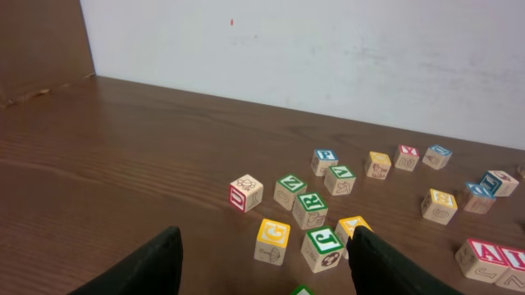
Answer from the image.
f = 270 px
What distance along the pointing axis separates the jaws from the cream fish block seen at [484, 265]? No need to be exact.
119 mm

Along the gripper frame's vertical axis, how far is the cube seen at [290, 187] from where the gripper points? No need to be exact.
down by 117 mm

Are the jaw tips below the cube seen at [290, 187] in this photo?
yes

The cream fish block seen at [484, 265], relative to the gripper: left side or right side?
right

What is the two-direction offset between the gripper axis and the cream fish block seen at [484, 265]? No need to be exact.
right by 225 mm and down by 155 mm

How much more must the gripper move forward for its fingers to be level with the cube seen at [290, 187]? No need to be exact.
205 mm

